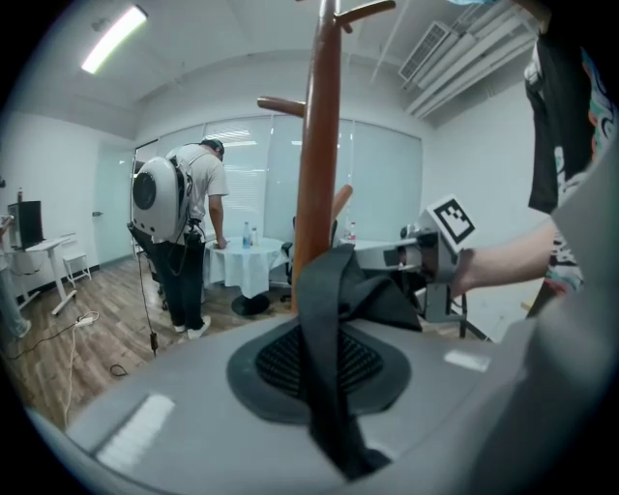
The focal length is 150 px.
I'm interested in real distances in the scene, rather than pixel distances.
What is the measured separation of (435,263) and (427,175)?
8.521 feet

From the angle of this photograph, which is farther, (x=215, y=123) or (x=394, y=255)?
(x=215, y=123)

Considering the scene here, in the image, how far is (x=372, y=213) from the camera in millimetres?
1923

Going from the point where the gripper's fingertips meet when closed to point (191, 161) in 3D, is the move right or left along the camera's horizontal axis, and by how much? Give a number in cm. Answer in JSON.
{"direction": "left", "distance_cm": 76.4}

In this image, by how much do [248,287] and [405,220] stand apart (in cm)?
221.1

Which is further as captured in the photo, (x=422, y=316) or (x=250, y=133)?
(x=250, y=133)

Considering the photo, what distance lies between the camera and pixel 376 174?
182.5 centimetres

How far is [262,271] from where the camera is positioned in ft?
3.788

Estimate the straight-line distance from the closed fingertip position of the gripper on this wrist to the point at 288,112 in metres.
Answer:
0.196

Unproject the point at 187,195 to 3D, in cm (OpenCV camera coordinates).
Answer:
(-71.2, -26.6, 66.6)

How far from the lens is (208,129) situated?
1.613 meters

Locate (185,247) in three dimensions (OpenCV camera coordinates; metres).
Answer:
(-0.844, 0.040, 0.796)

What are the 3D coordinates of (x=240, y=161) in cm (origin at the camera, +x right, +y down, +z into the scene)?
(-97.5, -110.3, 173.9)

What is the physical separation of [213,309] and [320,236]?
1.810m

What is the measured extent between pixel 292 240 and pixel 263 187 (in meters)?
0.814

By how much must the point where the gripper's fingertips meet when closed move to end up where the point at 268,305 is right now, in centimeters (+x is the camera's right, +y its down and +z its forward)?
(-50.3, 68.4, 145.2)

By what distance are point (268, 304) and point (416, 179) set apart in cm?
269.9

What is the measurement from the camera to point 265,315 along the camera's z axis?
1416 mm

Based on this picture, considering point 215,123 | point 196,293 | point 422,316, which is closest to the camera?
point 422,316

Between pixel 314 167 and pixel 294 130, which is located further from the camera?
pixel 294 130

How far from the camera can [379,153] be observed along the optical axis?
1.768 m

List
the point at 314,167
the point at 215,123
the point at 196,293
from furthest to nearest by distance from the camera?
the point at 215,123 → the point at 196,293 → the point at 314,167

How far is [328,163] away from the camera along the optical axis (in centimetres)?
10.3

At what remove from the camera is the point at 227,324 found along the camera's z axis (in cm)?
119.9

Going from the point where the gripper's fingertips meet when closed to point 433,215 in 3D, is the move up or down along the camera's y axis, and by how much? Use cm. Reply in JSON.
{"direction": "up", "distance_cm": 8.7}

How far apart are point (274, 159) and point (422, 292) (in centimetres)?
207.8

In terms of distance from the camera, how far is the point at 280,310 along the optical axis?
153.5 cm
